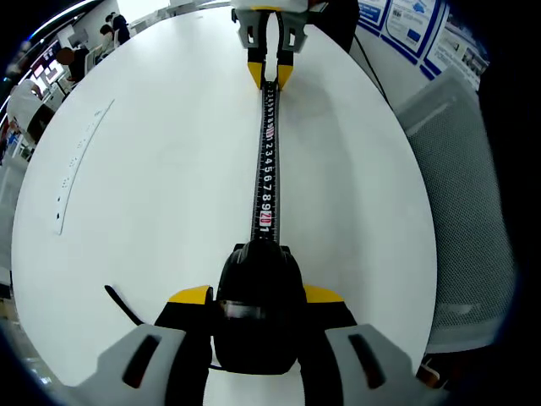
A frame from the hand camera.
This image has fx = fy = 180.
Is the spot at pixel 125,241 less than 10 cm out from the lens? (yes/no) no
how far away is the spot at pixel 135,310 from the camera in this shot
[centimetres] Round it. 12 cm
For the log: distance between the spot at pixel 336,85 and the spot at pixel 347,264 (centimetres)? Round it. 30 cm
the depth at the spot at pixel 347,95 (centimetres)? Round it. 24 cm
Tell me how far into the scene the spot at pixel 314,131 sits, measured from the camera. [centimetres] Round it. 20 cm
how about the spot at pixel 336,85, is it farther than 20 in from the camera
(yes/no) no
